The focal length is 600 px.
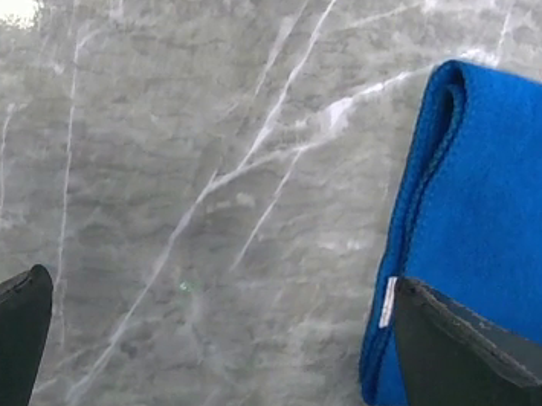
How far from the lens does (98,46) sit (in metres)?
0.219

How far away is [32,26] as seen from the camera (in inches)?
8.23

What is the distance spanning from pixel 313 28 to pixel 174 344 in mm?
146

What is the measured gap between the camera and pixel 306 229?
269 millimetres

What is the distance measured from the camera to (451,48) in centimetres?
28.3

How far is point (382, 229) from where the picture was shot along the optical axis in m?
0.286

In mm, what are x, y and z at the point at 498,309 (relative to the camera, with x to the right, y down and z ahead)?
(118, 55, 315)

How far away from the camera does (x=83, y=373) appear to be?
239 millimetres

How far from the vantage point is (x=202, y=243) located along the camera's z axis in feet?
0.821

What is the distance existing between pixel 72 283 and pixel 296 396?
12.1 cm

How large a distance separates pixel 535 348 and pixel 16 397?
103 millimetres

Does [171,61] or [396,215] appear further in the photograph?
[396,215]

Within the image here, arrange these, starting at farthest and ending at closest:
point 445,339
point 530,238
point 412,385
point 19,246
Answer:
1. point 530,238
2. point 19,246
3. point 412,385
4. point 445,339

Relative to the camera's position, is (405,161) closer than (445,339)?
No

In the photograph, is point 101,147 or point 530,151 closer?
point 101,147

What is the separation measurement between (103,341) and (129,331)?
0.011 meters

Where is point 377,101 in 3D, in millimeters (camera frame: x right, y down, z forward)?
(48, -46, 272)

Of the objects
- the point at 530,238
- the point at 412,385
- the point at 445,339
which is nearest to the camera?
the point at 445,339

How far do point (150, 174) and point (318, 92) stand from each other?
0.265ft

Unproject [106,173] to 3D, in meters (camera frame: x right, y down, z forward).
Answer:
(-0.064, -0.011, 0.229)

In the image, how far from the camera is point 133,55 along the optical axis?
0.738ft

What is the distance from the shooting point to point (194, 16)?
0.232 meters

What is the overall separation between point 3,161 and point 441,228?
7.71 inches
